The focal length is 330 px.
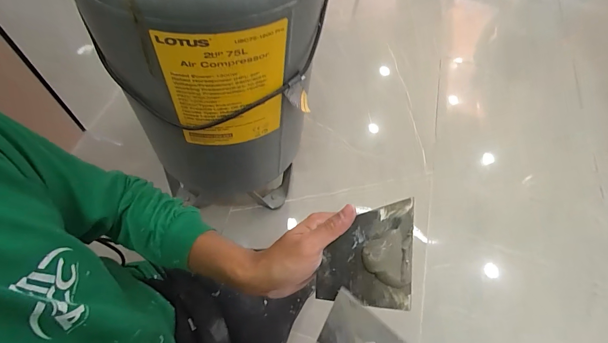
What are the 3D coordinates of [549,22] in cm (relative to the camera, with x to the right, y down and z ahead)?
(131.7, -79.9, 174.8)

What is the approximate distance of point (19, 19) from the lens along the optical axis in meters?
0.736

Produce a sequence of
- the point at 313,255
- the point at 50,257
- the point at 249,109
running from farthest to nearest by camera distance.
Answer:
the point at 249,109 > the point at 313,255 > the point at 50,257

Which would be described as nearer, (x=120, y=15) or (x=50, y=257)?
(x=50, y=257)

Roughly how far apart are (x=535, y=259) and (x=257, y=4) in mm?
1068

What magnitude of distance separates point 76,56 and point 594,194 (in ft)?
5.482

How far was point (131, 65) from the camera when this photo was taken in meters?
0.492

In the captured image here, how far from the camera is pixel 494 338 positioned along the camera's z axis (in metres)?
0.862

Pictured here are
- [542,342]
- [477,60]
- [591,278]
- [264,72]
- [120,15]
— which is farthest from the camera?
[477,60]

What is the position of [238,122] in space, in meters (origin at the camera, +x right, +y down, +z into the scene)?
(-0.117, -0.087, 0.578)

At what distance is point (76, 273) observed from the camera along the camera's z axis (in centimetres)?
29.3

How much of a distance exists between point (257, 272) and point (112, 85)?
89.1cm

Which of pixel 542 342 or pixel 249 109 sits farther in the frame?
pixel 542 342

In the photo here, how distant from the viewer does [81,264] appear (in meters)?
0.305

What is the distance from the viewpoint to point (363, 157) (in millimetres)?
1133

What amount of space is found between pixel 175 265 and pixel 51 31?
73.8 cm

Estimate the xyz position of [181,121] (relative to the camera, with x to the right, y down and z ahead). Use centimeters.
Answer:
(-21.2, -8.5, 56.2)

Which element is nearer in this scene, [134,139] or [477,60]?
[134,139]

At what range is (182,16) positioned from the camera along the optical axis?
0.393 meters

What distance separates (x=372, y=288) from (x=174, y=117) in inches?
16.93

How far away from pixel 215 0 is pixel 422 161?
36.35 inches

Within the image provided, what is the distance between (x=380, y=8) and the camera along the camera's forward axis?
5.293ft

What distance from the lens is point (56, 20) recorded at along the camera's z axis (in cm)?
76.6
